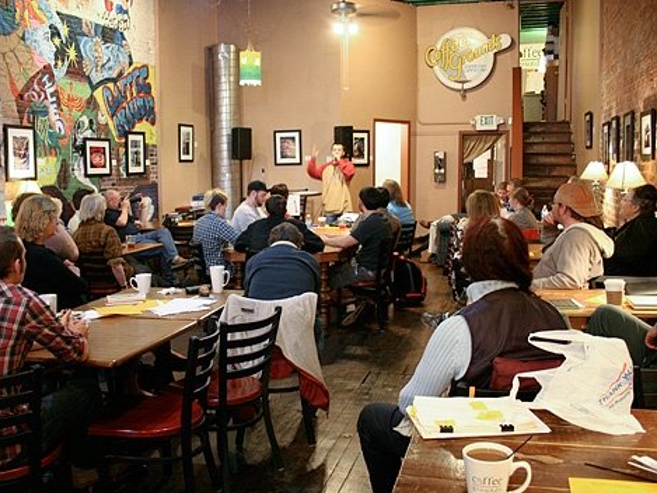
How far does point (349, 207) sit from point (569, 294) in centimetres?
798

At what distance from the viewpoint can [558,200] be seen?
499 centimetres

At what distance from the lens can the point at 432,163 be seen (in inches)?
568

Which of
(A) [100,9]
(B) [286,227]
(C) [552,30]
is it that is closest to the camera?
(B) [286,227]

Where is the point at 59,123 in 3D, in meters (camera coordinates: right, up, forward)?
(-2.95, 1.35, 8.64)

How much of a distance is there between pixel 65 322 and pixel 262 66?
1028cm

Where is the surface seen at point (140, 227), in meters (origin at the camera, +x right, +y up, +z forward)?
(-2.30, 0.23, 9.68)

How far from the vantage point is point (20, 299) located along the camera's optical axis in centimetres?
303

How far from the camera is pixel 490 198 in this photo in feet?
20.3

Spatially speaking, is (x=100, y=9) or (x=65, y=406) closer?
(x=65, y=406)

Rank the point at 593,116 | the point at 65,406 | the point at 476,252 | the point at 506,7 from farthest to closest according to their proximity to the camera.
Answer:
the point at 506,7, the point at 593,116, the point at 65,406, the point at 476,252

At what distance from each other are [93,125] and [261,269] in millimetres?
5431

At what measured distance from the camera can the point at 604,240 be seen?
16.2ft

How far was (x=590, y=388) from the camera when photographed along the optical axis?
2166mm

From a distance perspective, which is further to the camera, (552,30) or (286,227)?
(552,30)

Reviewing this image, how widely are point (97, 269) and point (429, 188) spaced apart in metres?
8.91

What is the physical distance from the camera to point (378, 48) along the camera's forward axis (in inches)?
529

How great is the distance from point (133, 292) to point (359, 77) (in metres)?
9.08

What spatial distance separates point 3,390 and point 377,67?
1127 cm

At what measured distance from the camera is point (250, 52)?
11.2 metres

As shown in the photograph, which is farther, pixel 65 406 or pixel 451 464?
pixel 65 406

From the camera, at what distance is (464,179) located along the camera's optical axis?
15.4m

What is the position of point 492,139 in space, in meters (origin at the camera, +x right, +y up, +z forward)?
(3.00, 1.96, 14.72)
